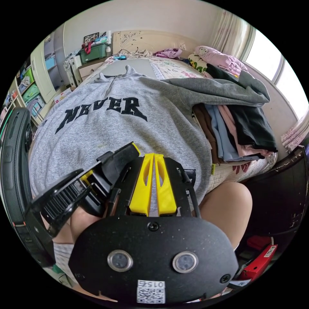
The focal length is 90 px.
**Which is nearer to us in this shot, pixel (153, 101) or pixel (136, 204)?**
pixel (136, 204)

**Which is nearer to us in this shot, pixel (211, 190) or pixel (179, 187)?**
pixel (179, 187)

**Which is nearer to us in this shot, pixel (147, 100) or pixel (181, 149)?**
pixel (181, 149)

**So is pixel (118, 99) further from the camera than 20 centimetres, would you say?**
yep

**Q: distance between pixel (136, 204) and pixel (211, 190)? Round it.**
31 centimetres

